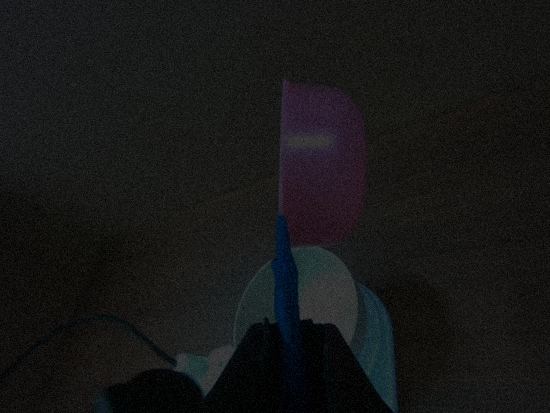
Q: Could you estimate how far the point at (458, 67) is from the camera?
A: 49 centimetres.
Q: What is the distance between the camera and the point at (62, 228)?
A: 99 centimetres.
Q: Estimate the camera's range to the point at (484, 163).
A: 47 centimetres.
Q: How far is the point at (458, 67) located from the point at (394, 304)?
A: 33 centimetres.
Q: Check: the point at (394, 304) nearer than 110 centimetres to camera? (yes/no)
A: Yes.
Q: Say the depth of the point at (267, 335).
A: 8 centimetres.
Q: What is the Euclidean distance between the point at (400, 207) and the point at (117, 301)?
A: 68 centimetres.
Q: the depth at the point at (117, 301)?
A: 87 centimetres.
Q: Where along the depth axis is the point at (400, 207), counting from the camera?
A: 52 centimetres.
